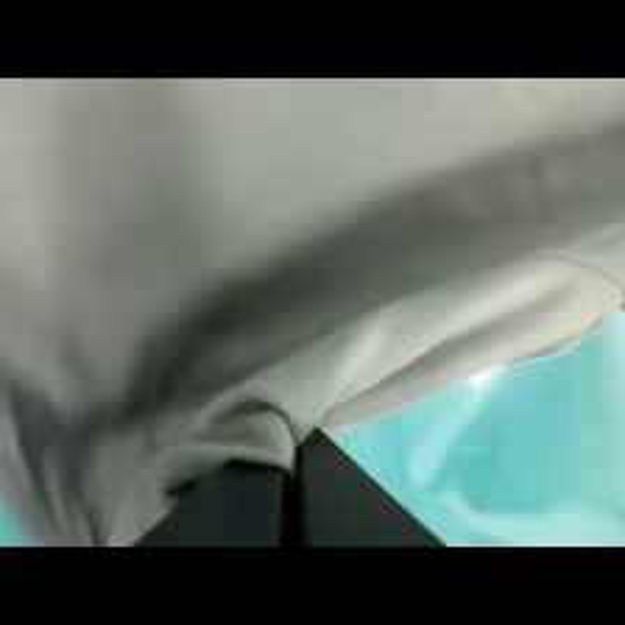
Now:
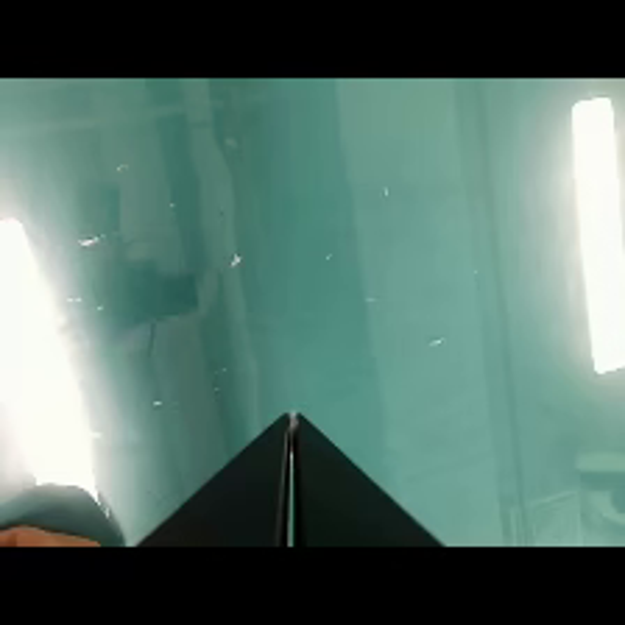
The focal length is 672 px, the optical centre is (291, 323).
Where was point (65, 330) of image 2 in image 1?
out of view
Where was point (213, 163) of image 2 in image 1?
out of view
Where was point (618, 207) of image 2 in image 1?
out of view
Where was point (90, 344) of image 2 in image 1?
out of view
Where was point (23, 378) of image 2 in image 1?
out of view
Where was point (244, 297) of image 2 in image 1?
out of view
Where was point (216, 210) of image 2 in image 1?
out of view
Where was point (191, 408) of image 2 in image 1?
out of view
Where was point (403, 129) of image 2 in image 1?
out of view
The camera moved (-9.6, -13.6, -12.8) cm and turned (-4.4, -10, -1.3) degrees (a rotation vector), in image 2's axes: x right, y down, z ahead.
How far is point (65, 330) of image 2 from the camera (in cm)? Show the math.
Same point in image 1: out of view, so can't triangulate
Depth by eye ≈ 34.7 cm
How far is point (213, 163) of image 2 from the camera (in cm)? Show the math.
Same point in image 1: out of view, so can't triangulate
Depth by eye ≈ 35.0 cm
